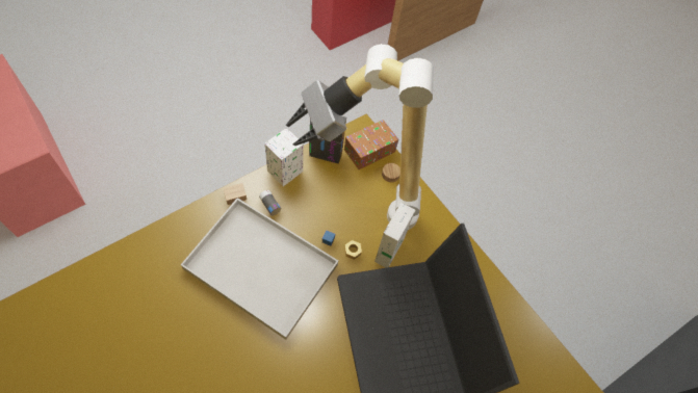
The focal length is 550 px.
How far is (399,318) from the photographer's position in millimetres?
1312

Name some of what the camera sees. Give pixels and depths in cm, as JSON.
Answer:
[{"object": "box", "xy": [370, 145], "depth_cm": 148.6}, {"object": "cylinder", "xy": [391, 173], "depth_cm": 149.6}, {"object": "battery", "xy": [269, 203], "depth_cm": 140.9}, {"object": "block", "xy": [234, 193], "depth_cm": 142.1}]

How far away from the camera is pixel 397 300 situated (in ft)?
4.37

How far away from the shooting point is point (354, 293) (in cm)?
133.2

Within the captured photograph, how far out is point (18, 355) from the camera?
1.20m

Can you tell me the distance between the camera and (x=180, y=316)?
50.36 inches

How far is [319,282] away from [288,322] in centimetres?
12.5

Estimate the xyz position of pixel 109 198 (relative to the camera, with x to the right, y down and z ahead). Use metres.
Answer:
(-1.058, 0.007, 2.361)

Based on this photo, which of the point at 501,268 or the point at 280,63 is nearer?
the point at 501,268

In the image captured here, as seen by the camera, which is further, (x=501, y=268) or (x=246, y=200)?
(x=501, y=268)

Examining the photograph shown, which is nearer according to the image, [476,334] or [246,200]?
[476,334]

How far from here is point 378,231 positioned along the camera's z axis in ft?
4.70

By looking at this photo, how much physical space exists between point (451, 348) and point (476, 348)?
0.11 metres

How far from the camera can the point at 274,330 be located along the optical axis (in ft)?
4.16

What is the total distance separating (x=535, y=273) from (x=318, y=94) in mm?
1571

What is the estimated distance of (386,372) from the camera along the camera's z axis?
124.9 cm

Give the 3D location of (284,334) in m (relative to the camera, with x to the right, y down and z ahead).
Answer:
(-0.148, 0.314, 1.253)

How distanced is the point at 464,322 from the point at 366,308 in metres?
0.23
